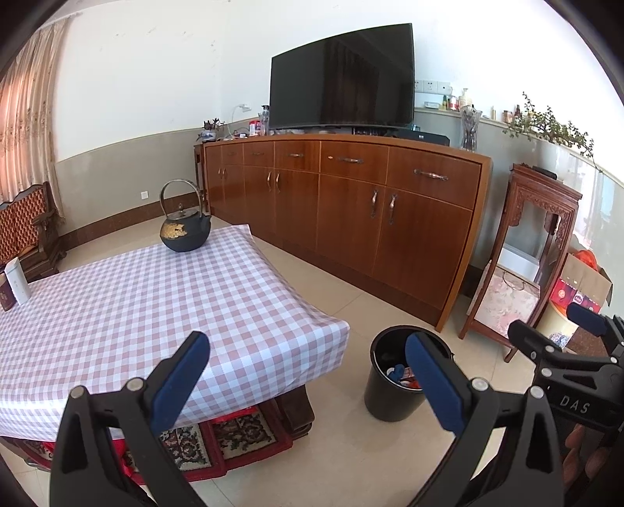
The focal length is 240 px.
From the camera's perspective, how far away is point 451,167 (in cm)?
69.0

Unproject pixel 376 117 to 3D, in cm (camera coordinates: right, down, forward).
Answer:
(38.6, -79.8, 106.8)

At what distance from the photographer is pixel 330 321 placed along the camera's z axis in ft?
1.260

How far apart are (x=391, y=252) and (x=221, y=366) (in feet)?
2.953

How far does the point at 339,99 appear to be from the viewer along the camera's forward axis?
1175 millimetres

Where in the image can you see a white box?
(18,281)

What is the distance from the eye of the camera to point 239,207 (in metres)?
1.858

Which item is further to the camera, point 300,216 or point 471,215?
point 300,216

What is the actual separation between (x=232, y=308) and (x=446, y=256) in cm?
81.7

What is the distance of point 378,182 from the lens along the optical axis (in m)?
0.939

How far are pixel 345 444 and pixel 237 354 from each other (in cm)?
50.6

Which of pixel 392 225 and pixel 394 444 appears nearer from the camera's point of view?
pixel 394 444

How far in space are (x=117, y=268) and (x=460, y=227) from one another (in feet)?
3.704

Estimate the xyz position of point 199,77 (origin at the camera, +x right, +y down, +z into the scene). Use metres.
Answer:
(-1.257, -2.236, 1.958)

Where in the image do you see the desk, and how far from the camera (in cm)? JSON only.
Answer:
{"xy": [117, 304], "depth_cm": 38.0}

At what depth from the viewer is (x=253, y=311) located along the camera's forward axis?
0.389 m

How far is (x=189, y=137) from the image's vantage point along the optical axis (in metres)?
2.251

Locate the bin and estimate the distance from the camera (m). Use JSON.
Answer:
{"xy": [390, 402], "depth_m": 0.530}

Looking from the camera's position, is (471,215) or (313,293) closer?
(471,215)

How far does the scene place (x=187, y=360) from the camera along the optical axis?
85mm
